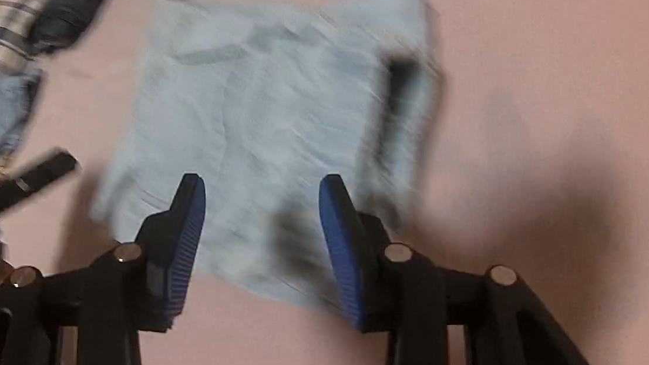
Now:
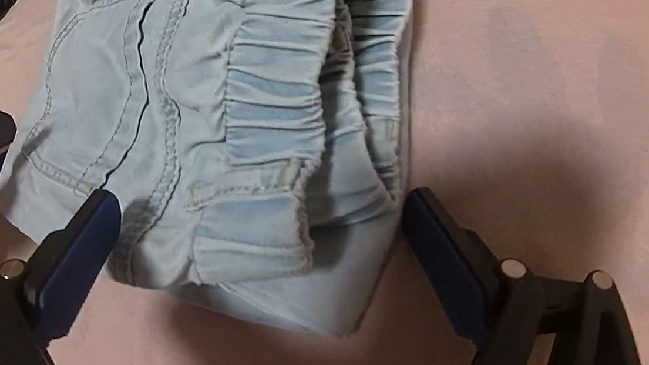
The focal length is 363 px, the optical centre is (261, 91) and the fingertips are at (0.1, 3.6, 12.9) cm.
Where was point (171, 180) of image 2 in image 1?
[252, 211]
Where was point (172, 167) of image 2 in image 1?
[253, 202]
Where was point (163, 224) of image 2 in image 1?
[244, 238]
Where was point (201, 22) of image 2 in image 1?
[275, 101]
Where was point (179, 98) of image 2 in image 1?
[258, 155]
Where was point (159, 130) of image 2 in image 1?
[242, 176]
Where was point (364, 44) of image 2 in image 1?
[390, 126]
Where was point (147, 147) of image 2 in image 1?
[233, 188]
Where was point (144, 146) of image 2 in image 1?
[231, 187]
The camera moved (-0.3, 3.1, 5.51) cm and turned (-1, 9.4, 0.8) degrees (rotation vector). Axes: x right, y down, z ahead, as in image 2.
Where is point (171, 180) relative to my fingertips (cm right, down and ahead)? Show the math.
Same point in image 1: (252, 211)
Lens distortion: too large to triangulate
Depth by eye: about 12.1 cm
Right of the camera: about -3.2 cm
Down from the camera: about 3.1 cm
Offset = (right, down, depth) - fingertips = (-3.2, 3.1, 12.1) - (0.1, 3.6, 12.9) = (-3.3, -0.5, -0.8) cm
If I closed now, would that point be between the fingertips? maybe
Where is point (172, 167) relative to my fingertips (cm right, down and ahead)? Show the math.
Same point in image 1: (253, 202)
Lens distortion: too large to triangulate
Depth by eye: about 12.3 cm
Right of the camera: about -3.2 cm
Down from the camera: about 2.7 cm
Offset = (right, down, depth) - fingertips = (-3.2, 2.7, 12.3) - (0.1, 3.6, 12.9) = (-3.3, -0.9, -0.6) cm
If I closed now, would that point be between the fingertips? maybe
